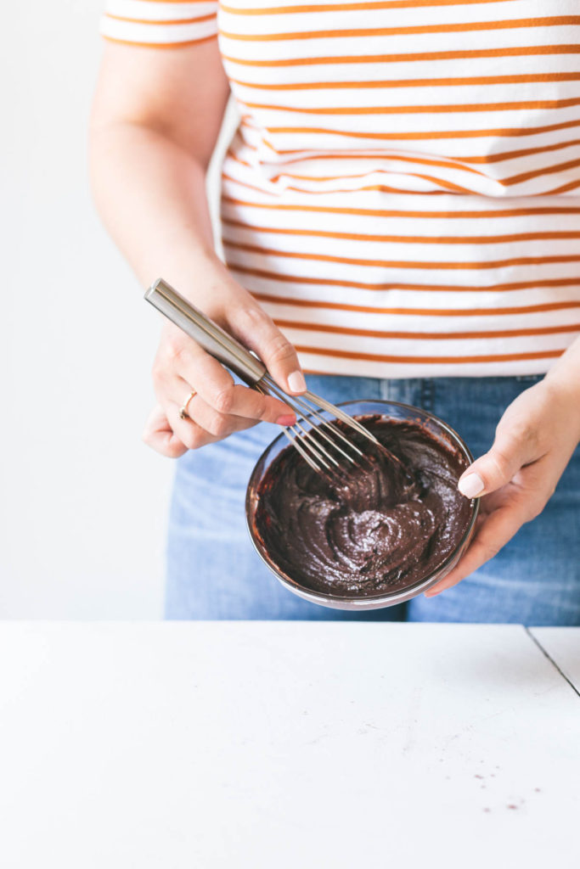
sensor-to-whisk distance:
0.891 meters.
